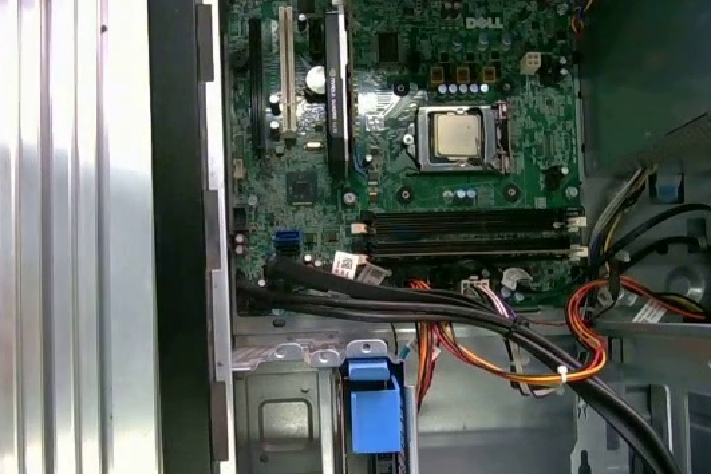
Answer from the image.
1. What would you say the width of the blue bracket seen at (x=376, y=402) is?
22 mm
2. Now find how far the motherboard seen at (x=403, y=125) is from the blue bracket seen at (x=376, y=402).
221 mm
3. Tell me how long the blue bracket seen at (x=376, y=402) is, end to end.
40 mm
